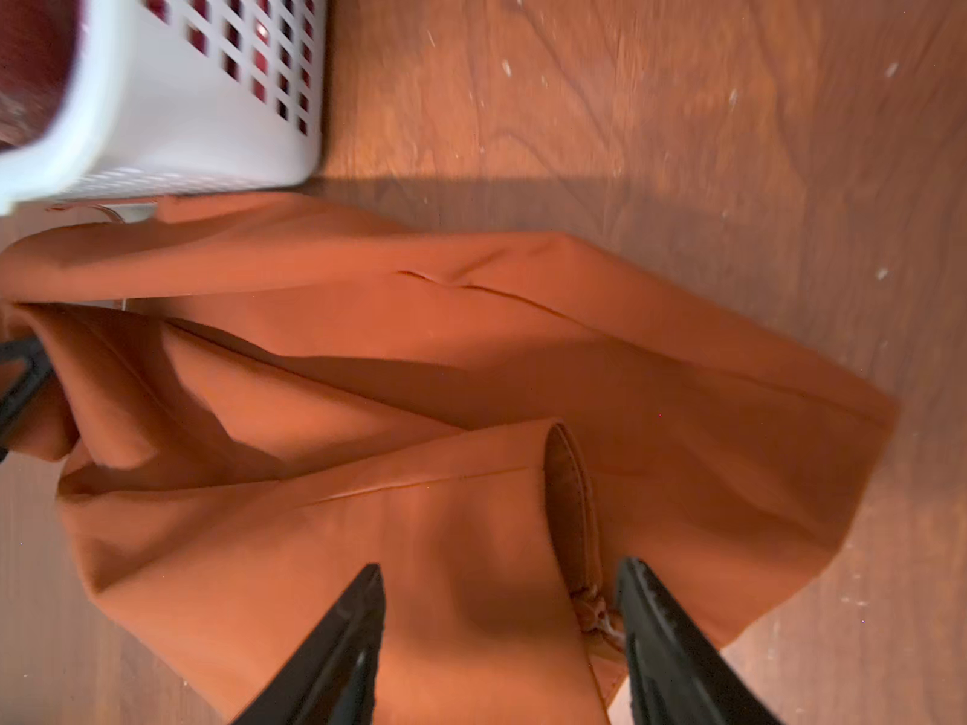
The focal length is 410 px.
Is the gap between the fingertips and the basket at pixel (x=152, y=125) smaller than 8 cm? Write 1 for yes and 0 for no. 0
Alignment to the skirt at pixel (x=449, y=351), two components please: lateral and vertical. 2.8 cm to the left; 1.1 cm up.
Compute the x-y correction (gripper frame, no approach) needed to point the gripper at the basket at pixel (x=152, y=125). 11.5 cm to the left; 9.2 cm up.
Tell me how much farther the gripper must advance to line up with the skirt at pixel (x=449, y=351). About 9.8 cm.
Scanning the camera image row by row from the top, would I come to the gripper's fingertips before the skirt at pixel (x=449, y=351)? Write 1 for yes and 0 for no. 0.
